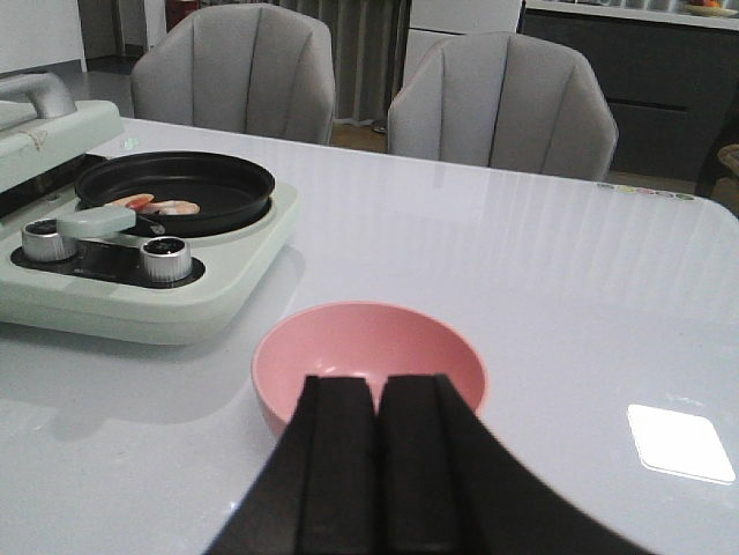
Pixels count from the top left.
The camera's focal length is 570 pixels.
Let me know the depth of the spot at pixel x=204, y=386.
383 millimeters

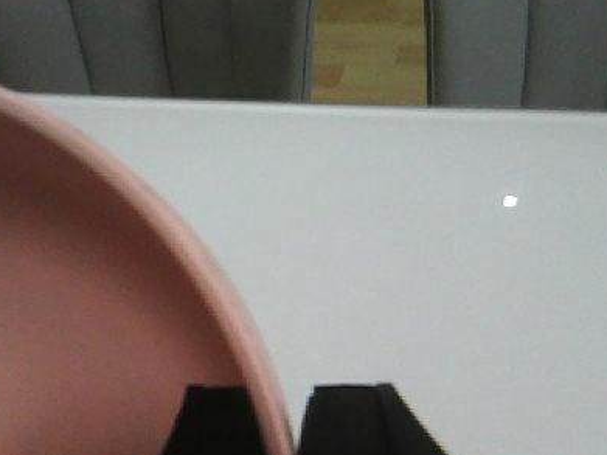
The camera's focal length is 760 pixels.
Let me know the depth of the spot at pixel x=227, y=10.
1013 millimeters

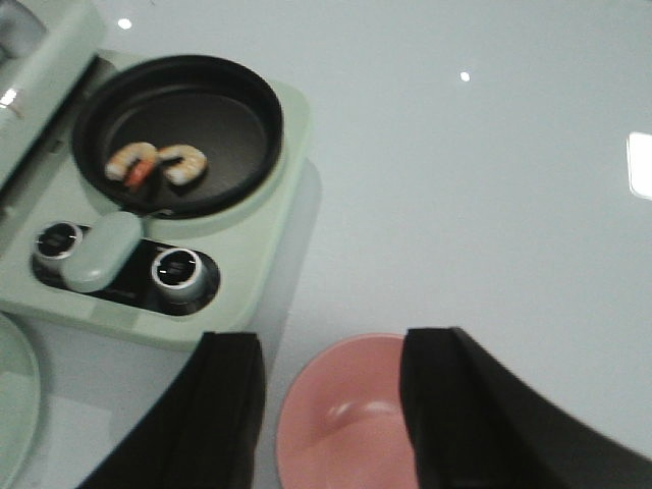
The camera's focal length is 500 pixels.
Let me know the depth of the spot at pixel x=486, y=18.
628 millimeters

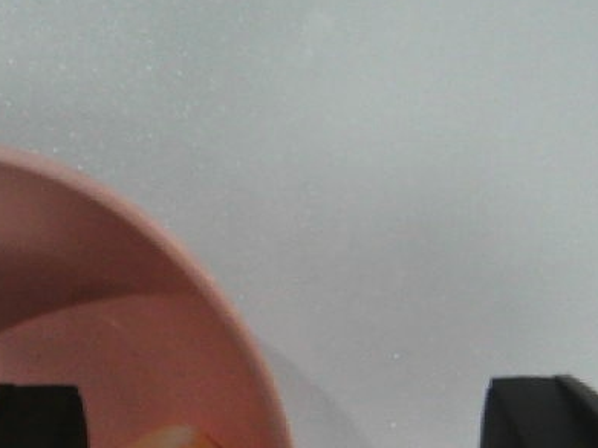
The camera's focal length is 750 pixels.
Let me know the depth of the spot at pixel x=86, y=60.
193 millimeters

